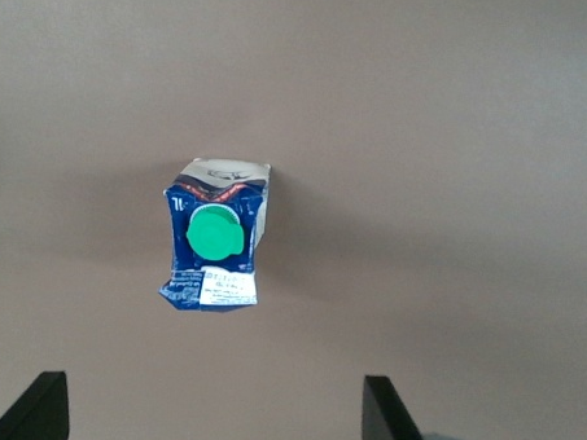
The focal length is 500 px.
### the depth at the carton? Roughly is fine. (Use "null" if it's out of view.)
29 cm.

